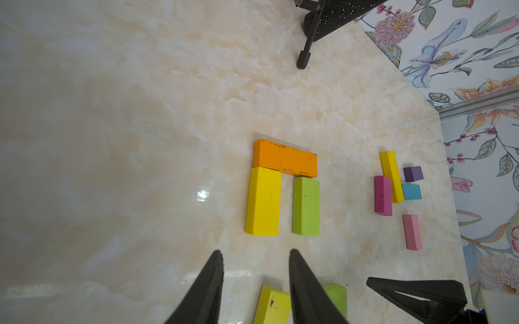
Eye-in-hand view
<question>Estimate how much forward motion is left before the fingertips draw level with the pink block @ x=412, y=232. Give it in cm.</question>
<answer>around 18.4 centimetres</answer>
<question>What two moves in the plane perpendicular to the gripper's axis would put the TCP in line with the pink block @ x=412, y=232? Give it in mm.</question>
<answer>right by 294 millimetres, then down by 184 millimetres</answer>
